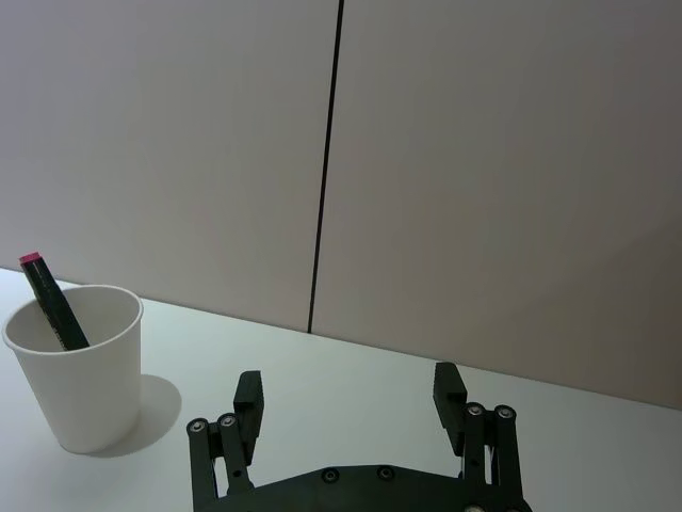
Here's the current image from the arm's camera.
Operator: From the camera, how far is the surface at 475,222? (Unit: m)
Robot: Looks like 0.412 m.
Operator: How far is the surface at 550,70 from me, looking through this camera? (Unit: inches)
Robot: Maybe 13.5 in.
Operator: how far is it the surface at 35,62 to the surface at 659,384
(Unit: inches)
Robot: Roughly 28.9 in.
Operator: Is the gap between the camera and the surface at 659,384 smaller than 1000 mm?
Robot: Yep
